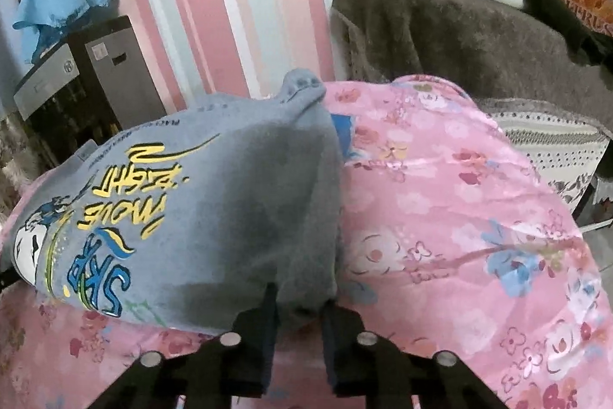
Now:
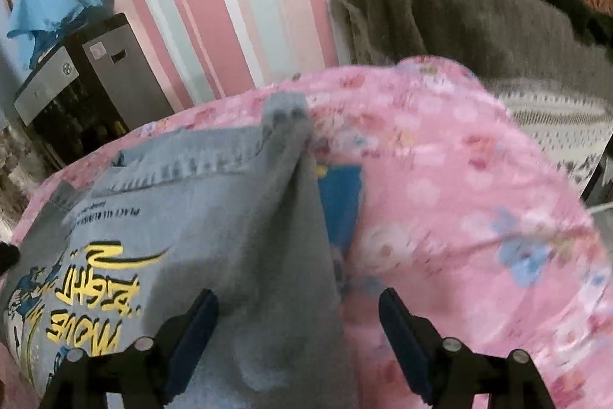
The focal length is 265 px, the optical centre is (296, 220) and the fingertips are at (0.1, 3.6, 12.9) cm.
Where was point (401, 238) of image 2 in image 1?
[390, 245]
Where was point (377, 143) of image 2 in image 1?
[369, 155]
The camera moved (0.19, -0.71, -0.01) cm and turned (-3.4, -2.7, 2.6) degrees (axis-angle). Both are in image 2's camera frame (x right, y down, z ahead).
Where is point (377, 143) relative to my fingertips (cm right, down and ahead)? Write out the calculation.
Match in image 1: (369, 155)
Lens distortion: too large to triangulate
Depth by eye ≈ 21.7 cm
Right of the camera ≈ 7.1 cm
Down from the camera ≈ -6.7 cm
Offset = (right, down, depth) − fingertips = (7.1, -6.7, 21.7) − (0.1, 3.6, 12.9) = (7.0, -10.3, 8.8) cm
Between the fingers? no
